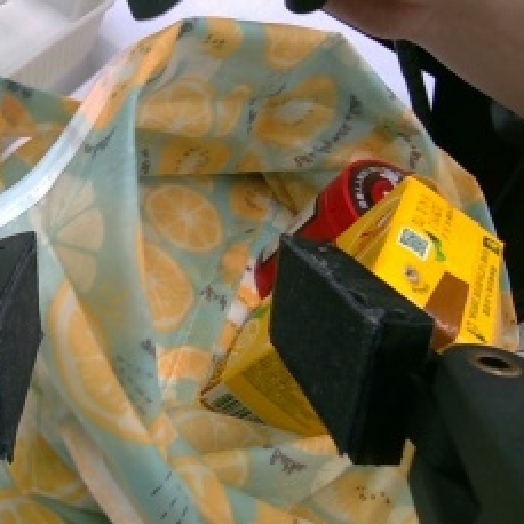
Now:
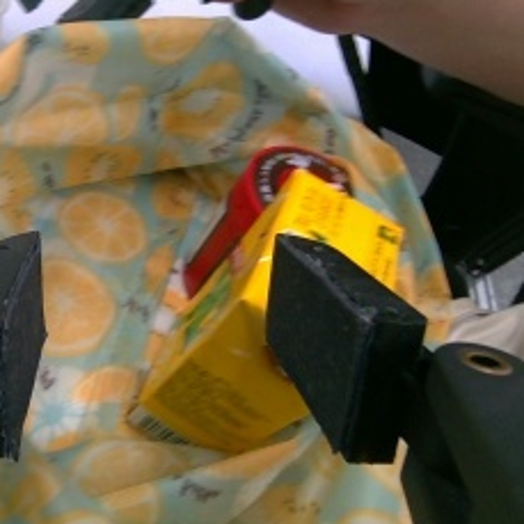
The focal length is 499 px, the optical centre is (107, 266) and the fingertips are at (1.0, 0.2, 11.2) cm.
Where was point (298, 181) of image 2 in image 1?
[411, 188]
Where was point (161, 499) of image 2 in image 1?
[250, 465]
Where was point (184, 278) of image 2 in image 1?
[255, 276]
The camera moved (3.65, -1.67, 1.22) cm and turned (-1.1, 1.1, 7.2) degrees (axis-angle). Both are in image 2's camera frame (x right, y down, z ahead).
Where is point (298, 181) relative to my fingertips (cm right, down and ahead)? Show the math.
In image 1: (411, 188)
Lens distortion: small
With the camera's turn undone = (411, 188) rotated by (1.1, -1.1, -7.2) degrees = (387, 142)
Disparity in x = 387 − 298 = 89 px
Pixels from centre = 387 − 107 = 280 px
Depth = (focal length × move right − pixels from centre × move ahead) ÷ disparity = (499 × 3.65 − 280 × 1.22) ÷ 89 = (1821.35 − 341.6) ÷ 89 = 1479.75 ÷ 89 = 16.6 cm
Right of the camera = (x − centre x) × depth ÷ focal length = (298 − 107) × 16.6 ÷ 499 = 6.4 cm
Down from the camera = (y − centre y) × depth ÷ focal length = (181 − 266) × 16.6 ÷ 499 = -2.8 cm
Offset = (right, down, depth) − fingertips = (6.4, -2.8, 16.6) − (1.0, 0.2, 11.2) = (5.4, -3.0, 5.4) cm
Is that point where the fingertips would close? no
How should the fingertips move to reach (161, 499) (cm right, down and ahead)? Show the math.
In image 1: (250, 465)
Lens distortion: small
With the camera's turn undone = (250, 465) rotated by (1.1, -1.1, -7.2) degrees = (262, 434)
Disparity in x = 262 − 161 = 101 px
Pixels from centre = 262 − 107 = 155 px
Depth = (focal length × move right − pixels from centre × move ahead) ÷ disparity = (499 × 3.65 − 155 × 1.22) ÷ 101 = (1821.35 − 189.1) ÷ 101 = 1632.25 ÷ 101 = 16.2 cm
Right of the camera = (x − centre x) × depth ÷ focal length = (161 − 107) × 16.2 ÷ 499 = 1.8 cm
Down from the camera = (y − centre y) × depth ÷ focal length = (499 − 266) × 16.2 ÷ 499 = 7.6 cm
Offset = (right, down, depth) − fingertips = (1.8, 7.6, 16.2) − (1.0, 0.2, 11.2) = (0.8, 7.4, 5.0) cm
Is that point where the fingertips would close? no
